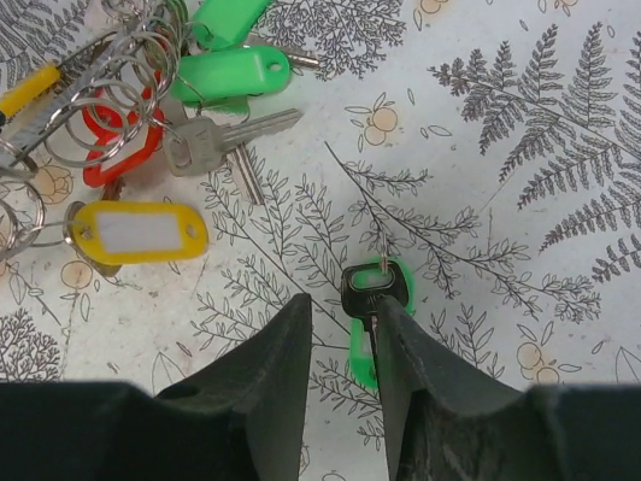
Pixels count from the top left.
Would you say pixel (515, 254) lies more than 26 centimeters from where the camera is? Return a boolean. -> false
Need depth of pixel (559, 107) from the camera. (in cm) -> That's 18.0 centimeters.
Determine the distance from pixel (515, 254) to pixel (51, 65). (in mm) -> About 196 millimeters.
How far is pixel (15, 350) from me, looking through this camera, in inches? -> Around 7.3 inches.
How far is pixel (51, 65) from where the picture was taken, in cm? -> It's roughly 19.2 centimeters from the lens.
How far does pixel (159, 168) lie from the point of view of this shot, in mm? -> Estimated at 191 millimeters.
